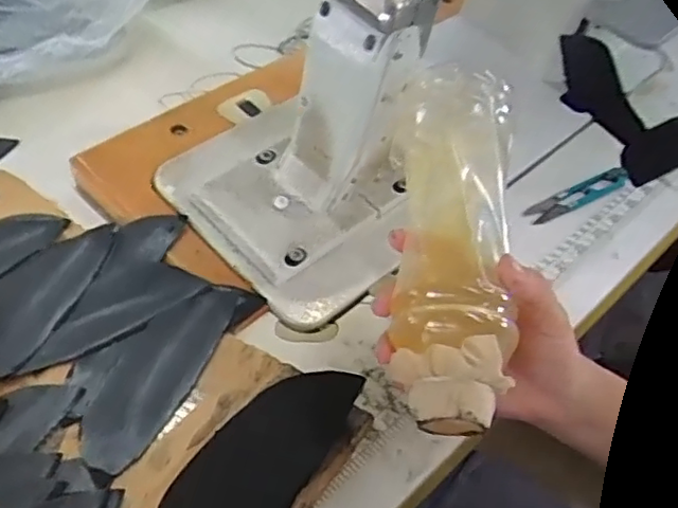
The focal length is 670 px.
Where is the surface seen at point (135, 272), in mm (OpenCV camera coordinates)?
(-139, 13, 457)

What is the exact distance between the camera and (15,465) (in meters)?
0.364

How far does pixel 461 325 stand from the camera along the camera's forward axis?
0.339m

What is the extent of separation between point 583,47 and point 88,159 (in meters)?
0.441

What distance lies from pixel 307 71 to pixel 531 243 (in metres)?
0.214

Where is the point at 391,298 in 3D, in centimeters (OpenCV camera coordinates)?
(2.9, 2.5, 37.1)

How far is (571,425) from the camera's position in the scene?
40.3 centimetres

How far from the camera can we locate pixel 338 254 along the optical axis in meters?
0.480

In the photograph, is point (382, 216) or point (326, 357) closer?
point (326, 357)

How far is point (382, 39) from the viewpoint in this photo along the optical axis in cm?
39.3

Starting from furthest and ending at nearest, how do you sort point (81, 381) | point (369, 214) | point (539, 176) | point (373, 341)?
point (539, 176) > point (369, 214) > point (373, 341) > point (81, 381)

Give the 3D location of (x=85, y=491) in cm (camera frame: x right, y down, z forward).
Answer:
(-13.5, 12.6, 35.7)

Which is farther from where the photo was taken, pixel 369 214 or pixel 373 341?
pixel 369 214

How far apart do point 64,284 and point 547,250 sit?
34.8cm

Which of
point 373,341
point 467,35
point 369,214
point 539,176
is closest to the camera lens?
point 373,341

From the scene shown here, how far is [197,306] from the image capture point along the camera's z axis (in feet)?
1.458

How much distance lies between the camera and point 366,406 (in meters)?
0.414

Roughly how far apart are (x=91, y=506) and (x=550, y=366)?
0.859 ft

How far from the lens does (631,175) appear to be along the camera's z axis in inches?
22.60

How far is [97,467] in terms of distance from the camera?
36.9 cm

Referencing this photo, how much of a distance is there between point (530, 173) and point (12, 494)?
449 mm

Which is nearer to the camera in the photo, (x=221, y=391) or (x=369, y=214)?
(x=221, y=391)

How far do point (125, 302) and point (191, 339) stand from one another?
0.172 feet
